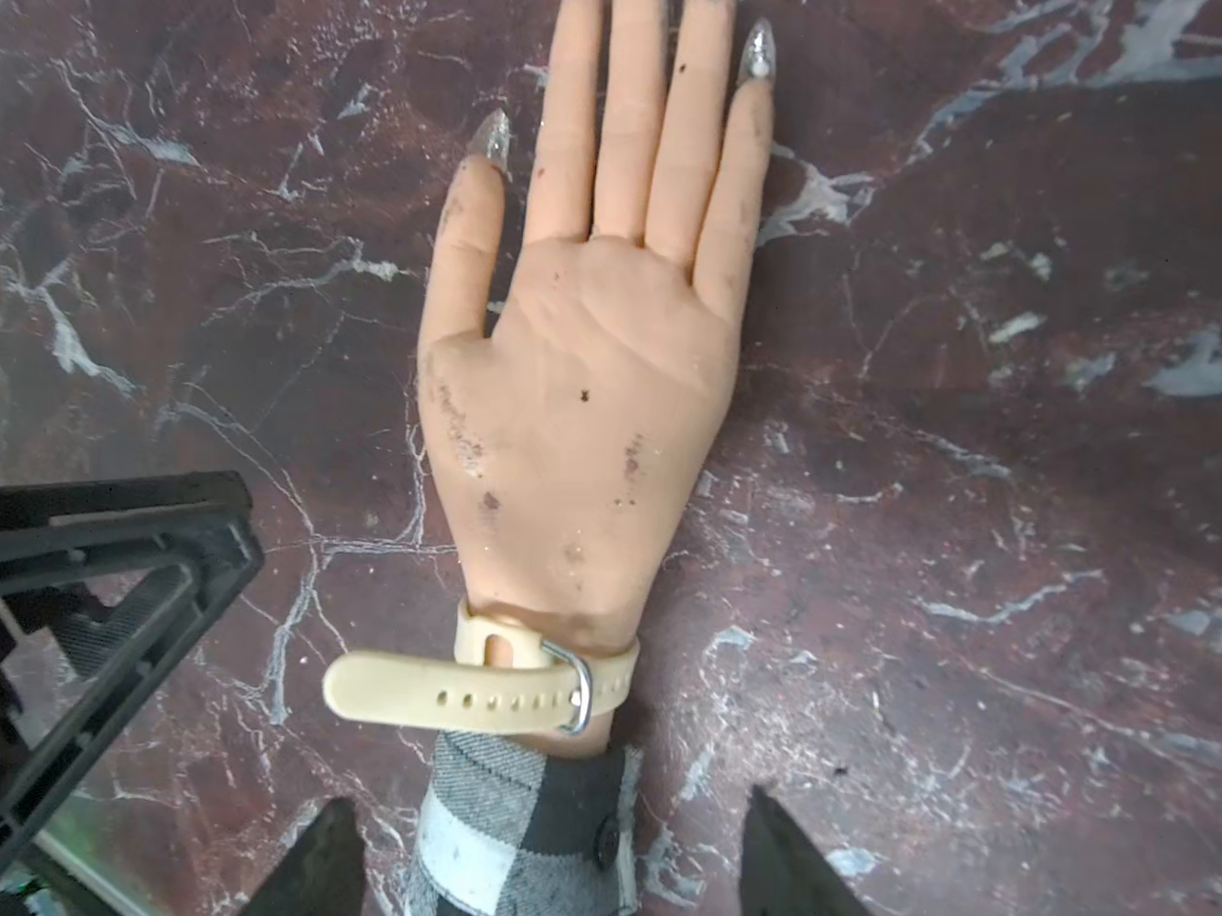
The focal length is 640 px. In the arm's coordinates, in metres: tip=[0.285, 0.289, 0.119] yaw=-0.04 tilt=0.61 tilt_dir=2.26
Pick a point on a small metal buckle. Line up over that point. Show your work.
Small metal buckle: at (583, 712)
Going straight down, the gripper lands at: (702, 637)
Error right in the image: about -0.020 m
Error up in the image: about -0.009 m
Image right, in the arm's axes = (cos(yaw), sin(yaw)) = (cos(-0.04), sin(-0.04)) = (0.999, -0.040)
Image up, in the arm's axes = (-sin(yaw), cos(yaw)) = (0.040, 0.999)
Move = error right * image right + error up * image up = -0.020 * (0.999, -0.040) + (-0.009) * (0.040, 0.999) = (-0.020, -0.008) m
New position = tip + move = (0.285, 0.289) + (-0.020, -0.008) = (0.265, 0.281) m
Distance to move = sqrt((-0.020)^2 + (-0.008)^2) = 0.022 m
Lined up before the move (within 0.02 m)? 0.022 >= 0.02, so no
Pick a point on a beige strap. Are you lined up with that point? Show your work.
Beige strap: at (380, 688)
Going straight down, the gripper lands at: (702, 637)
Error right in the image: about -0.050 m
Error up in the image: about 0.004 m
Image right, in the arm's axes = (cos(yaw), sin(yaw)) = (cos(-0.04), sin(-0.04)) = (0.999, -0.040)
Image up, in the arm's axes = (-sin(yaw), cos(yaw)) = (0.040, 0.999)
Move = error right * image right + error up * image up = -0.050 * (0.999, -0.040) + 0.004 * (0.040, 0.999) = (-0.050, 0.006) m
New position = tip + move = (0.285, 0.289) + (-0.050, 0.006) = (0.235, 0.295) m
Distance to move = sqrt((-0.050)^2 + 0.006^2) = 0.050 m
Lined up (within 0.02 m)? 0.050 >= 0.02, so no
